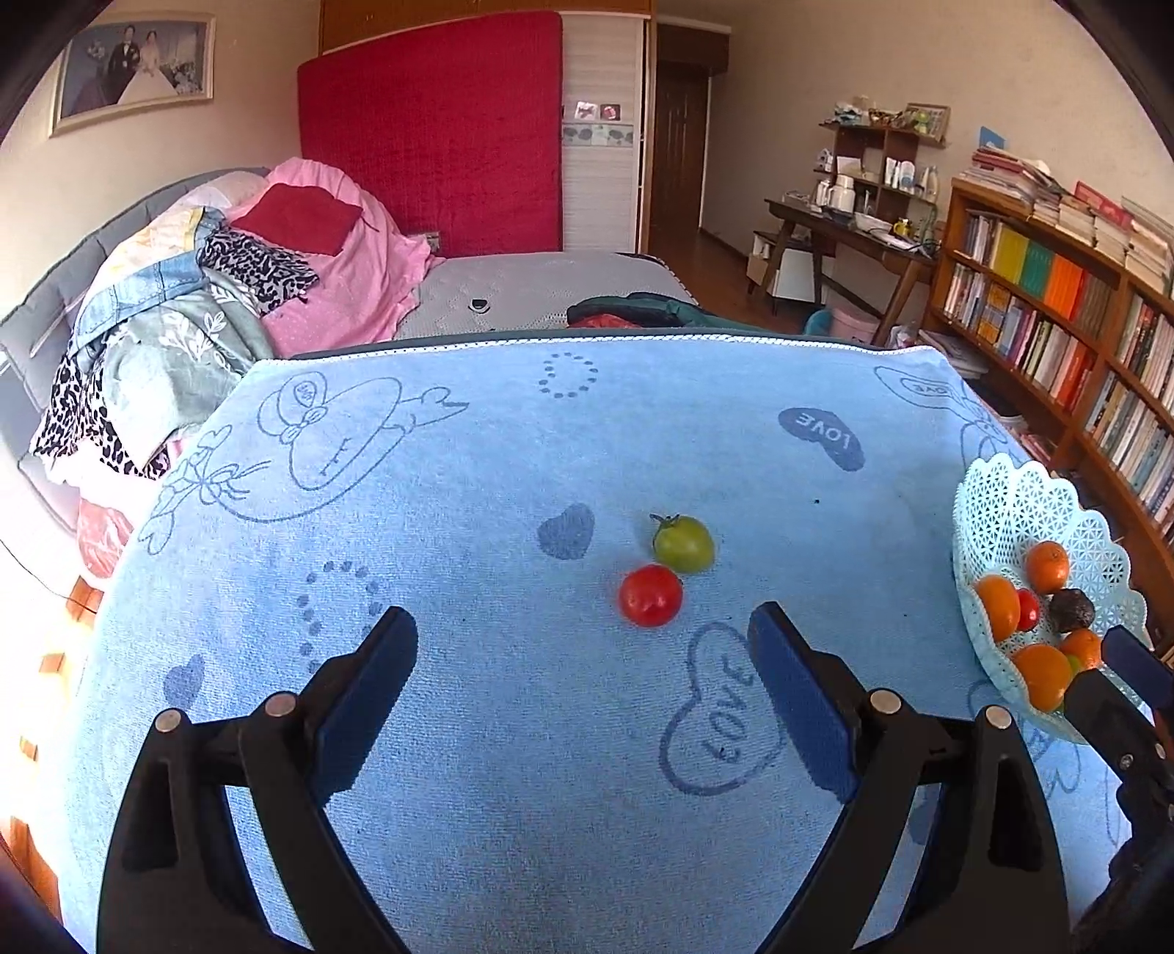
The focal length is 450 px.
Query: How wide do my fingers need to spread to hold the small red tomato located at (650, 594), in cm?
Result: 2.9 cm
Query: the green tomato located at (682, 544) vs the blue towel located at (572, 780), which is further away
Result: the green tomato
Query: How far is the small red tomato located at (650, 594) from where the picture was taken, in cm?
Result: 19.4 cm
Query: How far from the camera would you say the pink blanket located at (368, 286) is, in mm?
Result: 1227 mm
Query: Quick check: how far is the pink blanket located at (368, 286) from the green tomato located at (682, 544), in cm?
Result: 141.4 cm
